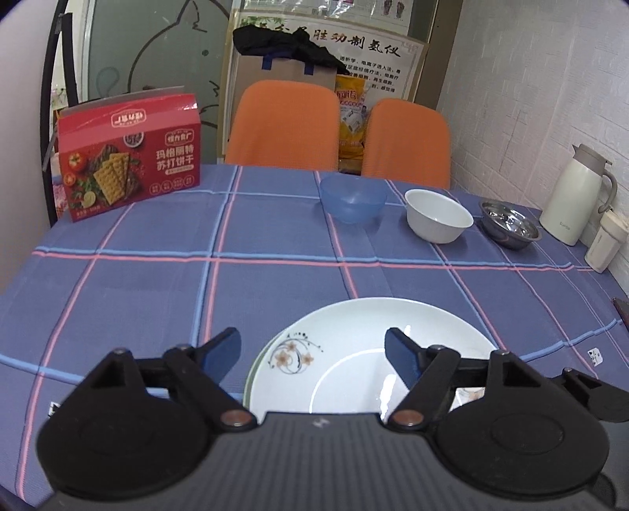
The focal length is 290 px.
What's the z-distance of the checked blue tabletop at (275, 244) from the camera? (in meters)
It's roughly 0.347 meters from the lens.
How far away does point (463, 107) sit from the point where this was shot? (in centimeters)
About 108.6 centimeters from the camera.
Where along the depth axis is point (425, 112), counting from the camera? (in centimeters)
Roughly 95.4 centimeters.
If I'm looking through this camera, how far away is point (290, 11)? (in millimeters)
It's 946 millimeters away.
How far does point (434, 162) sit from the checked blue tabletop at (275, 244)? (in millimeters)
My estimate is 892 millimeters.
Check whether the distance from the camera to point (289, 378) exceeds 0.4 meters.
No.
